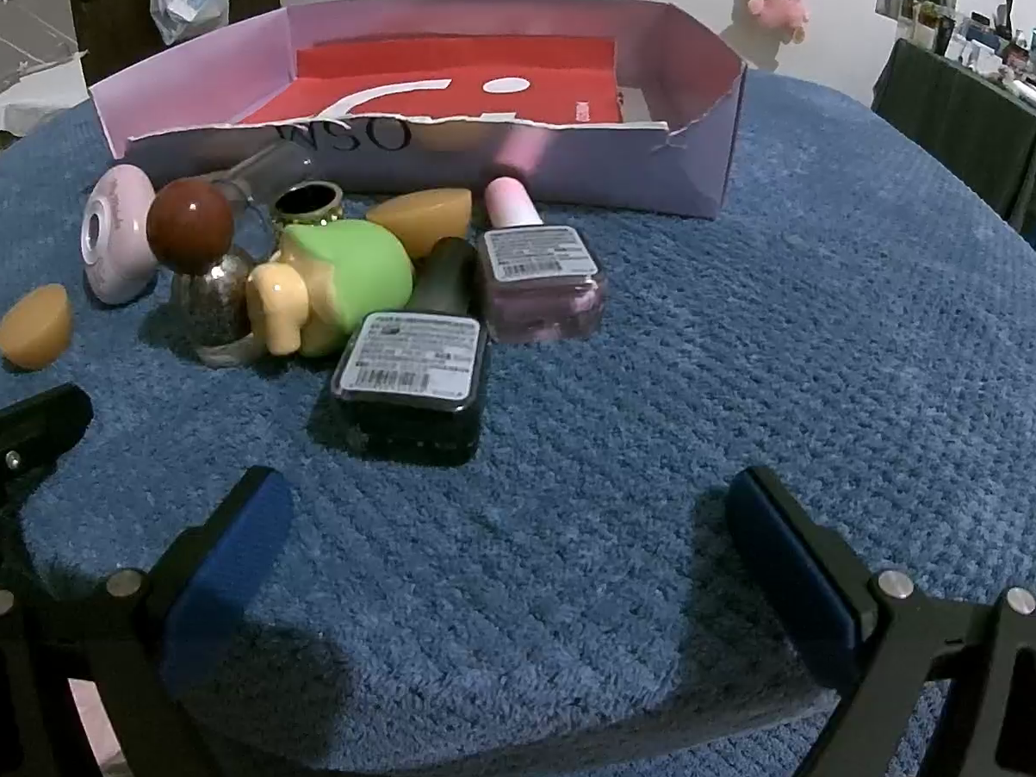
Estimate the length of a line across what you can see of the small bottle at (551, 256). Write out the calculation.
Physical span ≈ 3.3 cm
Edges: (479, 263), (591, 253)
Span in pixels = sqrt((591 - 479)^2 + (263 - 253)^2) = 112 px
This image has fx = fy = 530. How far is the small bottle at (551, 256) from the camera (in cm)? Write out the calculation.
Distance = focal length * physical span / span in pixels = 530 * 3.3 / 112 = 15.6 cm
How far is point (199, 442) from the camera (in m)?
0.122
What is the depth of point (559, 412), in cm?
13.3
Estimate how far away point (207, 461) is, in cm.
11.8
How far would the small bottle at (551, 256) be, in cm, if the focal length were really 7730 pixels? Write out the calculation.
Distance = focal length * physical span / span in pixels = 7730 * 3.3 / 112 = 227.8 cm
